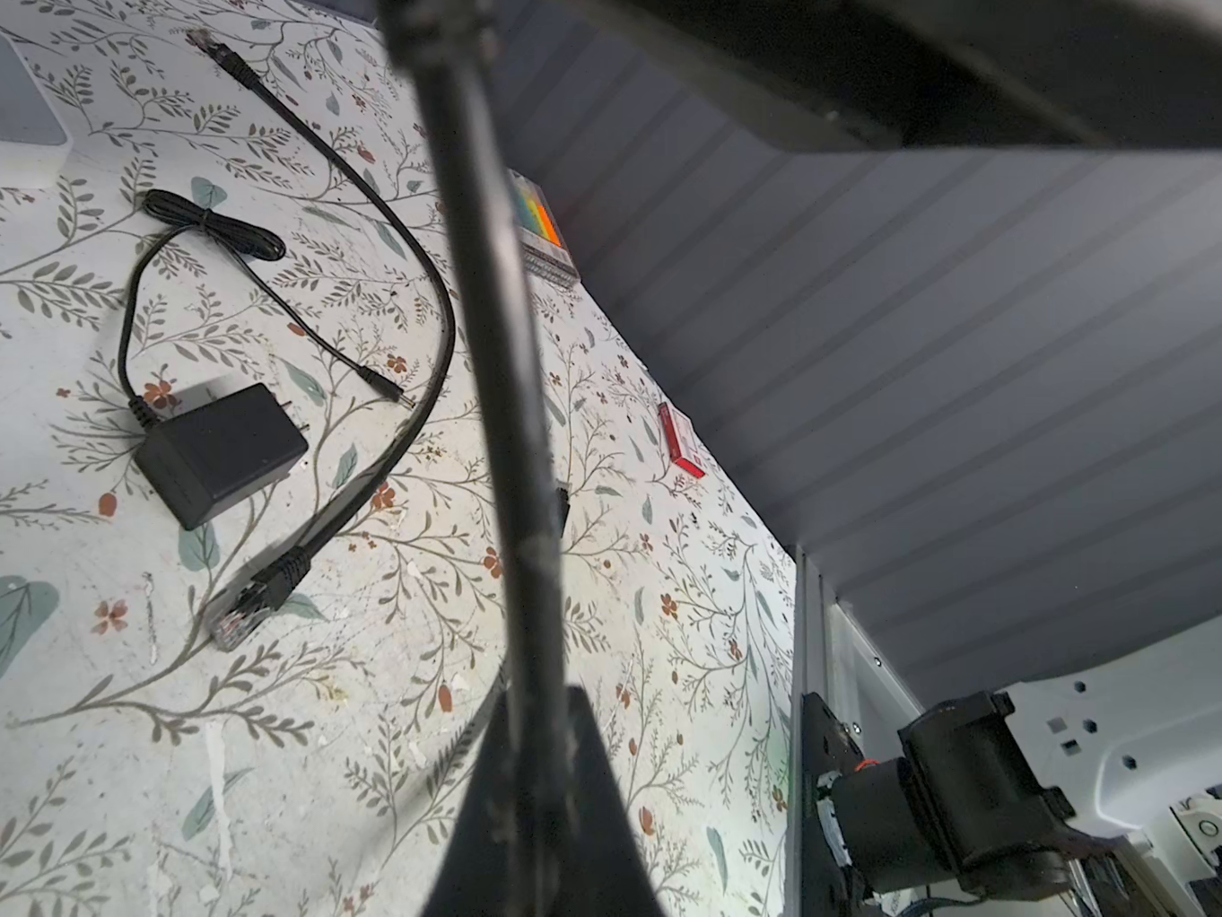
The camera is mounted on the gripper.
Q: Jaw opening for the adapter @ (210, 455)? (Unit: millimeters) Tell me briefly.
A: Around 37 millimetres, I'd say.
Q: Camera distance of the adapter @ (210, 455)? (Unit: millimeters) Tell me briefly.
A: About 223 millimetres from the camera.
